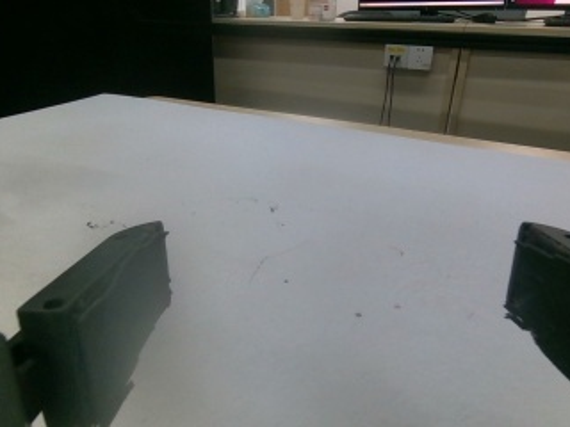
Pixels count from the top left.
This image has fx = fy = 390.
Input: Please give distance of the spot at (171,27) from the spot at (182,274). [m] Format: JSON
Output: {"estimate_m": 1.216}
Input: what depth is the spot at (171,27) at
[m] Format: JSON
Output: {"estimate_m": 1.233}
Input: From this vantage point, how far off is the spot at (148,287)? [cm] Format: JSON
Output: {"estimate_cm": 8.0}
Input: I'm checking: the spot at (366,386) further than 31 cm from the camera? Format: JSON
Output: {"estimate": false}
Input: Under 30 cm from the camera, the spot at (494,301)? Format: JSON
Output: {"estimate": true}
